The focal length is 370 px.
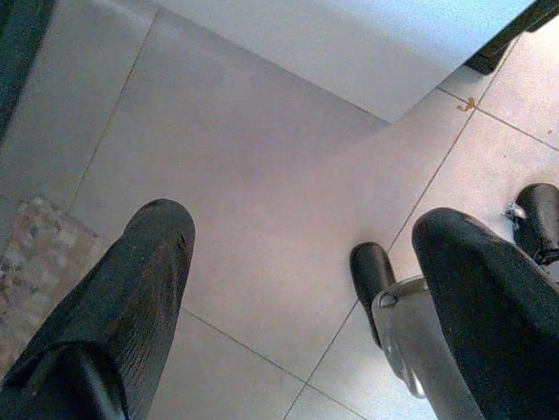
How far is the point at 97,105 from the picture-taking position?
0.678 metres

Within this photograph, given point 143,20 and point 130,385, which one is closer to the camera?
point 130,385

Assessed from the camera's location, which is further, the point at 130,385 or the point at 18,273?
the point at 18,273

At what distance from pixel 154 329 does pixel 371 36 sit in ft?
1.046

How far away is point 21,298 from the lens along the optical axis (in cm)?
72.2

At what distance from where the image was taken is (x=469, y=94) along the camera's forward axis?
584 mm

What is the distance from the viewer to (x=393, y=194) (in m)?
0.614

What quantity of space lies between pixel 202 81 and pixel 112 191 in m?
0.266

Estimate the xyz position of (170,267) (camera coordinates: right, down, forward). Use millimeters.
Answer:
(-24, 13, 81)

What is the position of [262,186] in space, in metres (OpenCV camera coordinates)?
(-0.031, -0.041, 0.641)

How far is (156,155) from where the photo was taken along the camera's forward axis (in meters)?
0.667

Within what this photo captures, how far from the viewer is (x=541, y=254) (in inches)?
21.97

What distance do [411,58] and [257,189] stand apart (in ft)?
1.216

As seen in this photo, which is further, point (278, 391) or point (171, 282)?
point (278, 391)

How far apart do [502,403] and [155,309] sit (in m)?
0.069

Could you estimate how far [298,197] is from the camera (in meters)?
0.635

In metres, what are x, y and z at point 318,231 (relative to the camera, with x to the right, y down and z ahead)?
(0.068, 0.037, 0.636)

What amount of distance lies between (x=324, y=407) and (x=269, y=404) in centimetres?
10.3

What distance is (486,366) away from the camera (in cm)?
7.1

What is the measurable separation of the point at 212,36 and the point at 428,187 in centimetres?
45.4

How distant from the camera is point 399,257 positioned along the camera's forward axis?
2.051 feet
